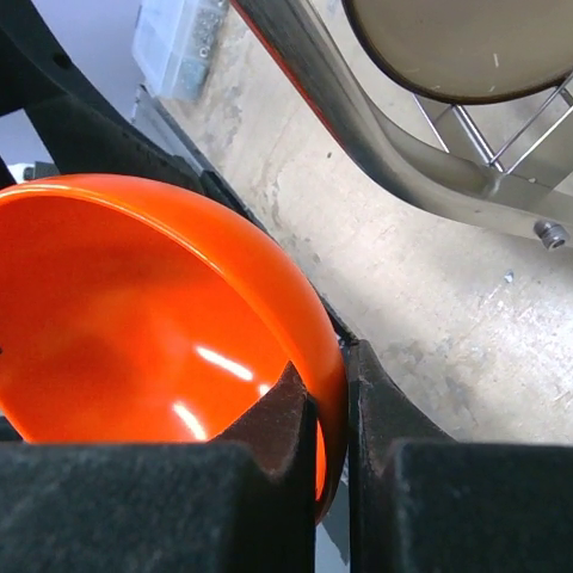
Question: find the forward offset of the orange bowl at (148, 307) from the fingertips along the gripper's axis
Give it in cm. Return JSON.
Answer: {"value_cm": 1.5}

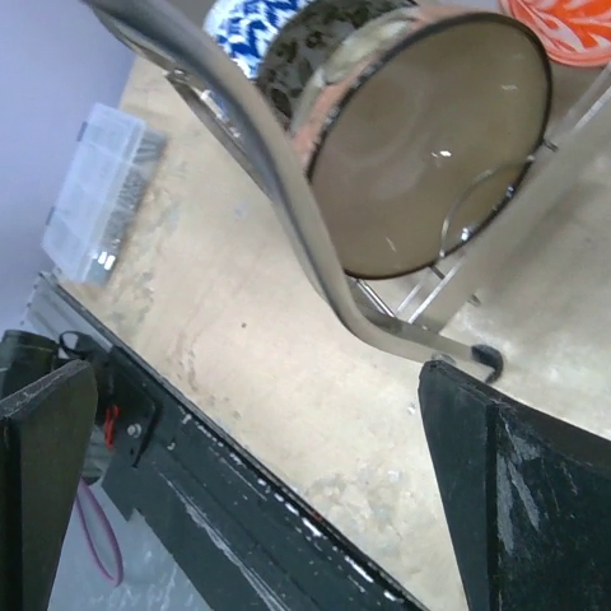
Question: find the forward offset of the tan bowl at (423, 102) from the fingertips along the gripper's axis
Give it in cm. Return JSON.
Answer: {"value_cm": 16.5}

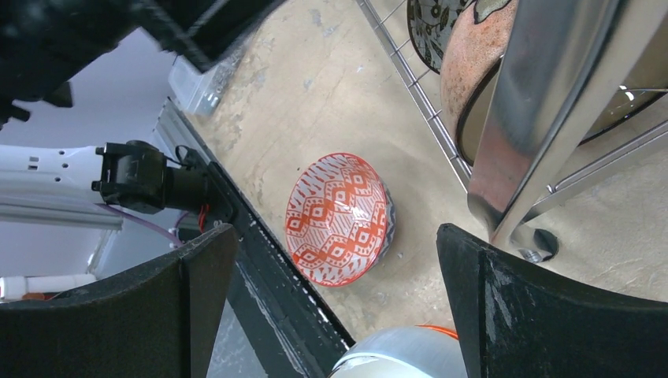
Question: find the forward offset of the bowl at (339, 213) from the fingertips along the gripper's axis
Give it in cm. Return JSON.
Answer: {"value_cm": 12.5}

